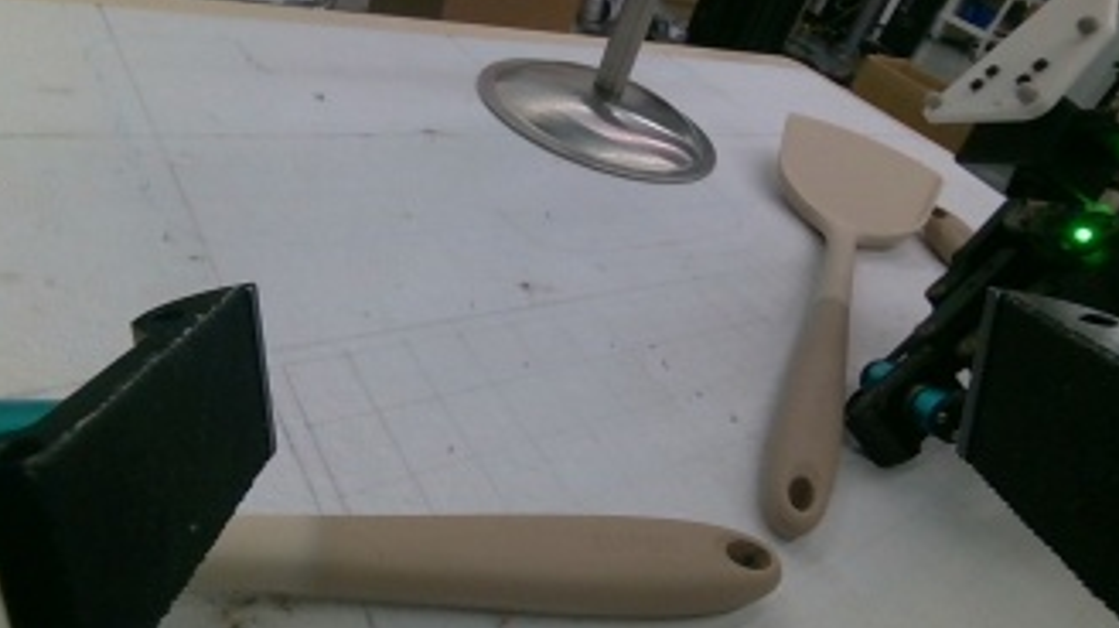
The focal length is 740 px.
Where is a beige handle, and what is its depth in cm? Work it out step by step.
Position in the image: (561, 564)
Edges: (486, 517), (486, 609)
Size in the image = 609 - 517 = 92 px
Physical size ~ 2.0 cm
Distance = focal length * physical size / size in the image = 740 * 2.0 / 92 = 16.1 cm
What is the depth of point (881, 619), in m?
0.207
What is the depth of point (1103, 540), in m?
0.074
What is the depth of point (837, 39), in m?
3.494
